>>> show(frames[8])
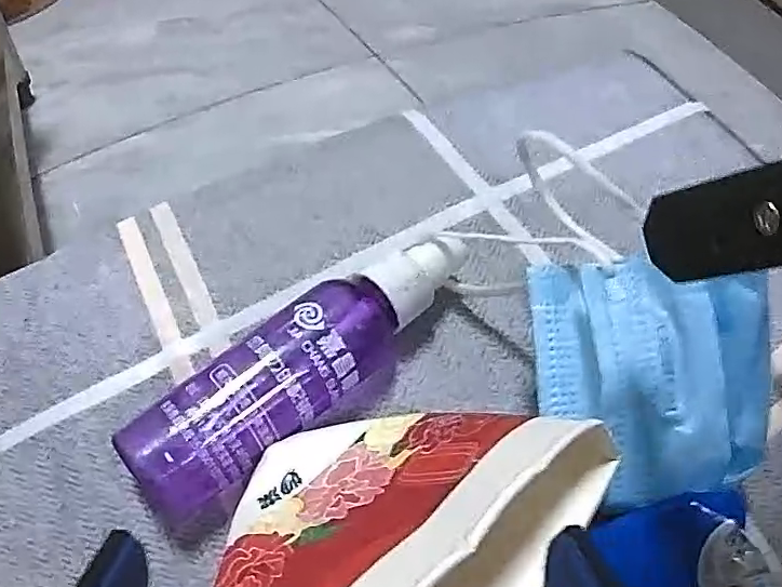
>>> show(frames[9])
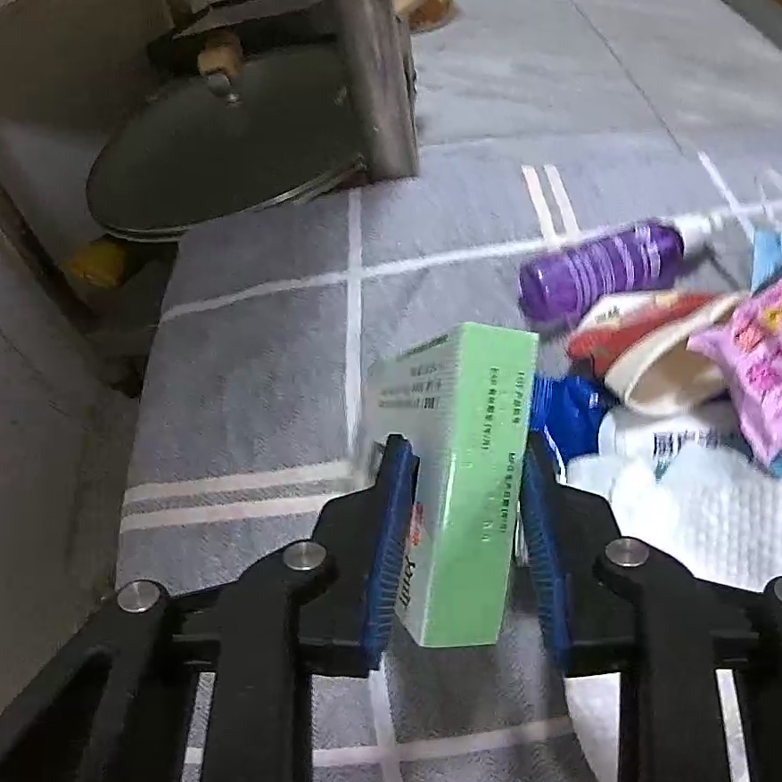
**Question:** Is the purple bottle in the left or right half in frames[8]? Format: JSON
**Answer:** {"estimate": "left"}

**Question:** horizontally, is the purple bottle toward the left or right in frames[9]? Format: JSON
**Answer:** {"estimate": "right"}

